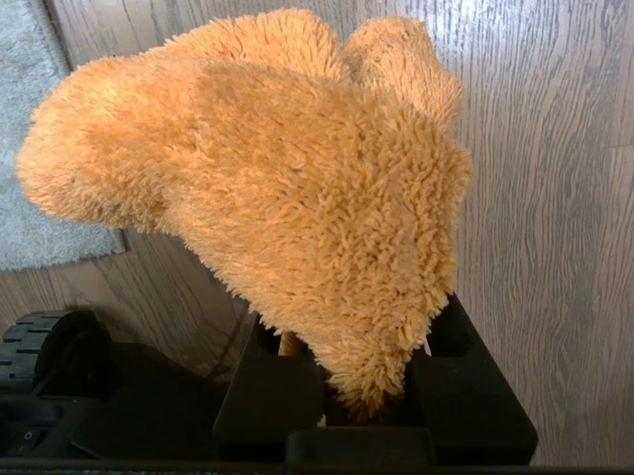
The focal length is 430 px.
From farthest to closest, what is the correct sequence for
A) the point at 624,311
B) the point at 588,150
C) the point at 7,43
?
the point at 624,311 → the point at 588,150 → the point at 7,43

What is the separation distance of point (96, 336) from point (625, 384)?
27.04 inches

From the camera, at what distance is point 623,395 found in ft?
1.87

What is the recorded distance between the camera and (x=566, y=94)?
16.64 inches

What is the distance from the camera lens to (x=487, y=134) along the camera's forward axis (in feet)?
1.44

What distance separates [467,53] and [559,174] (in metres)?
0.17

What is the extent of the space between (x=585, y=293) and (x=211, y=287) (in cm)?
45.7

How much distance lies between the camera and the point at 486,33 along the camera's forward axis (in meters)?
0.40

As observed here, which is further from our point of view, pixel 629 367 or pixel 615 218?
pixel 629 367

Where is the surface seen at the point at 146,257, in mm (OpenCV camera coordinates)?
(-203, 23, 500)

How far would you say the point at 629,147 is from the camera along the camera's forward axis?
446mm

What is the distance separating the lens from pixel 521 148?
44.4 cm

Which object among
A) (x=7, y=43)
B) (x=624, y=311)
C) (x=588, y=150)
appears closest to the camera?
(x=7, y=43)

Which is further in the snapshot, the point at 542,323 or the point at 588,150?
the point at 542,323

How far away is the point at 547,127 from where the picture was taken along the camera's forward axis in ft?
1.43

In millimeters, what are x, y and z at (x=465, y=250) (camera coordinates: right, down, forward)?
(170, 14, 491)

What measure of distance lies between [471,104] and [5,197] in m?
0.50

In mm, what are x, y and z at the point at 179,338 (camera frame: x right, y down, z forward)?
(-178, 129, 544)

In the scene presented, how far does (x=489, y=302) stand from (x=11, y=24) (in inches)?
23.01

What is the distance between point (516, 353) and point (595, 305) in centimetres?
11.3

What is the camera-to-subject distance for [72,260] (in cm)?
47.8

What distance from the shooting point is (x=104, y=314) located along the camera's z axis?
1.749 feet

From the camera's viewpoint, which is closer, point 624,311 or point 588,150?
point 588,150
